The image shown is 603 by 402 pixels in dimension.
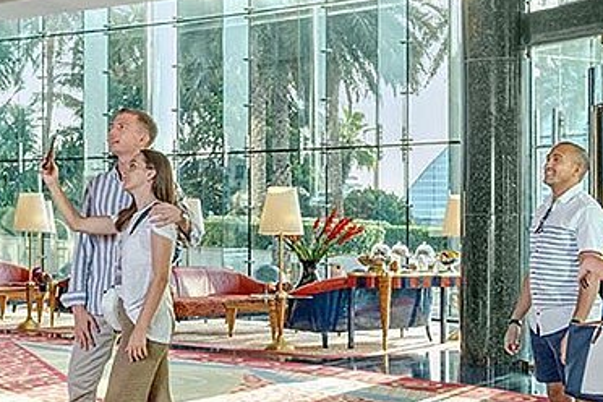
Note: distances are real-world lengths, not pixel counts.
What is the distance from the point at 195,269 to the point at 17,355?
3.30 meters

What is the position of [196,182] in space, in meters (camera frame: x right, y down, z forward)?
(-1.59, -0.28, 19.53)

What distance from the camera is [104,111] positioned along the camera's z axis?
20.5 metres

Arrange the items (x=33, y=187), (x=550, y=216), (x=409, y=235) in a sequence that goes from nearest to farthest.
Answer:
(x=550, y=216) < (x=409, y=235) < (x=33, y=187)

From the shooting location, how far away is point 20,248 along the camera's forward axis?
838 inches

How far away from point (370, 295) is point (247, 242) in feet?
20.9

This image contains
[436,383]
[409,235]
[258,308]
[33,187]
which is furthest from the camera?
[33,187]

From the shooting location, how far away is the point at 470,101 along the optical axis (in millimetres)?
10914

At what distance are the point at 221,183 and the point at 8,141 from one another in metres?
4.27

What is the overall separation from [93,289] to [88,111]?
15642 mm

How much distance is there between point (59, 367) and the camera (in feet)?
34.0

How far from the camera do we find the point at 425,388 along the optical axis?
9250mm

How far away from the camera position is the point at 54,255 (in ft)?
68.3

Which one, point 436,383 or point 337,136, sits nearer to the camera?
point 436,383

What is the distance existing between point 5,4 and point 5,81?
6866mm

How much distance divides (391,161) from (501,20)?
7.38 metres

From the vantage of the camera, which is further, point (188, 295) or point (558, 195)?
point (188, 295)

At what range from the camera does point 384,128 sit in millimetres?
18146

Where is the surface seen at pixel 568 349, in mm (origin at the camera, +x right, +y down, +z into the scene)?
(885, 495, 4385)

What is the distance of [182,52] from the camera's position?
64.9ft

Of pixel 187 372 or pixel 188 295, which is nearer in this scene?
pixel 187 372

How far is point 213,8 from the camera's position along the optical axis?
1947 cm

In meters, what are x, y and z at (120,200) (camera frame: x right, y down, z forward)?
(-0.74, 0.00, 5.27)
